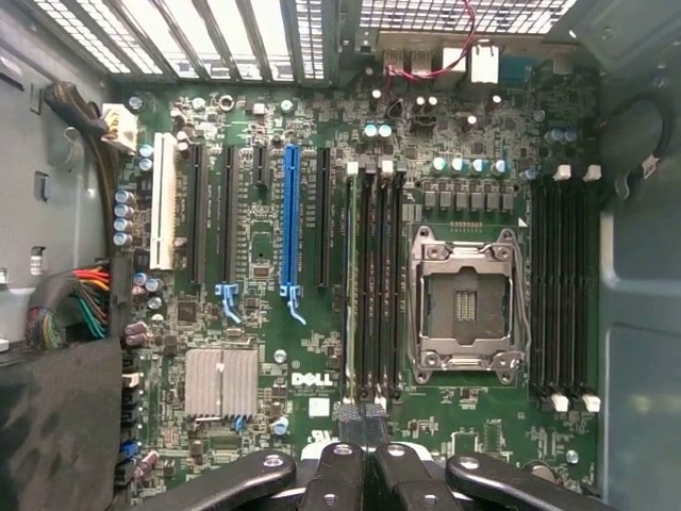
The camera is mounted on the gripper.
Operator: i need the depth for the point at (584, 395)
Use centimeters. Return JSON.
Robot: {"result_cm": 26.6}
Operator: Between the point at (535, 22) and the point at (168, 426), how far is it (centimeters)? Return JSON.
Robot: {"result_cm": 33.1}
Operator: Checking: how far is the point at (584, 395) from the point at (565, 463) (centimeters)? Return JSON.
Robot: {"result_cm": 5.1}
Operator: So how far away from us is the point at (168, 426) in this picture (centimeters)? Return JSON.
Robot: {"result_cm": 27.0}
Operator: What distance is the point at (535, 22) from the camera at (centimeters)? Return JSON.
Robot: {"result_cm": 23.5}
Operator: Report the depth value at the point at (565, 463). Use centimeters. Return JSON.
Robot: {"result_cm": 27.7}
